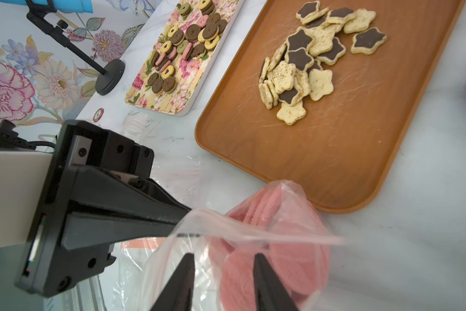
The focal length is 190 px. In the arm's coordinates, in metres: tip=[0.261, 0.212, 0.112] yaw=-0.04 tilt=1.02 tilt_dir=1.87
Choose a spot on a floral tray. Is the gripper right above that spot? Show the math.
Floral tray: at (176, 102)
Where the gripper would land: (275, 266)
Offset right in the picture ≈ -0.151 m
Offset up in the picture ≈ 0.244 m
Picture right, in the arm's axes = (cos(yaw), sin(yaw)) = (cos(-0.04), sin(-0.04)) = (0.999, -0.040)
Picture up, in the arm's axes = (-sin(yaw), cos(yaw)) = (0.040, 0.999)
Move = offset right × picture right + offset up × picture up = -0.151 × (0.999, -0.040) + 0.244 × (0.040, 0.999) = (-0.141, 0.250) m
New position = tip + move = (0.261, 0.212) + (-0.141, 0.250) = (0.120, 0.462) m
Distance to move = √((-0.141)² + 0.250²) = 0.287 m
Lined up (within 0.02 m)? 0.287 ≥ 0.02, so no
